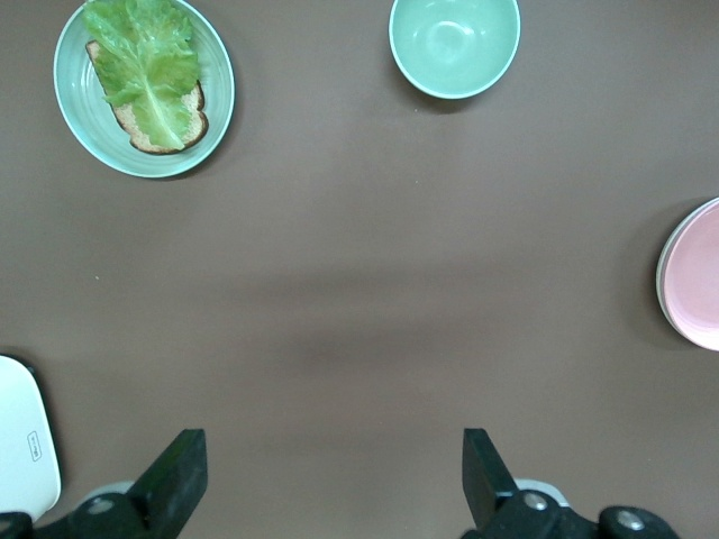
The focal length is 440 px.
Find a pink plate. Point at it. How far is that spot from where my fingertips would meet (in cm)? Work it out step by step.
Where the fingertips would meet: pixel (335, 438), depth ~ 16.4 cm
Pink plate: pixel (688, 272), depth ~ 52.9 cm
Forward = object depth - fingertip depth = 52.9 - 16.4 = 36.5 cm
Right of the fingertips ~ 40.9 cm
Down from the fingertips ~ -6.5 cm
Straight-line distance = sqrt(forward**2 + right**2 + down**2) = sqrt(36.5**2 + 40.9**2 + (-6.5)**2) = 55.2 cm
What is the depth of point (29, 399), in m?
0.553
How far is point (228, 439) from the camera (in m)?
0.592
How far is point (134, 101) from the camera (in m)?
0.483
